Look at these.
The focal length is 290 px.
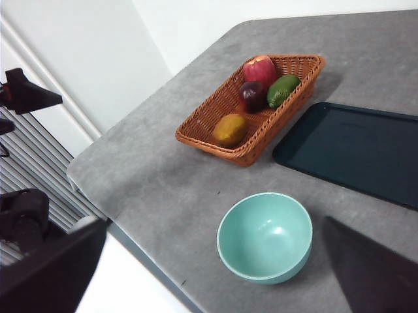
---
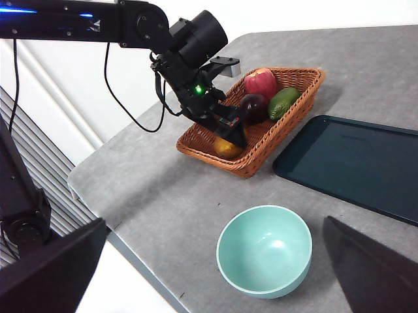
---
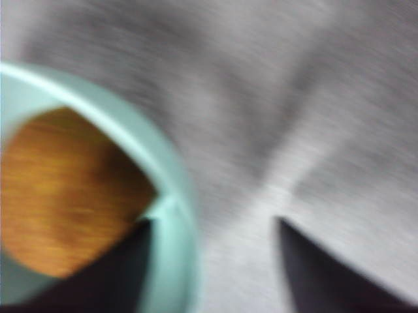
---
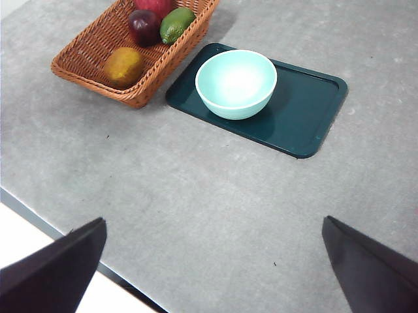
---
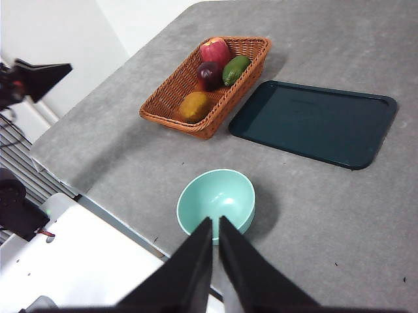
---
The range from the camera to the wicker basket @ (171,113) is 68.4 centimetres.
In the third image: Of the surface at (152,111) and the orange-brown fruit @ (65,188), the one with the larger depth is the surface at (152,111).
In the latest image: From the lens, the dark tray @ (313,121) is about 53.4 centimetres away.
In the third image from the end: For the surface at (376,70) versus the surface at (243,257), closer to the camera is the surface at (376,70).
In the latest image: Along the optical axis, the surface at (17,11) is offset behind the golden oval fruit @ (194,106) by 58.5 centimetres.
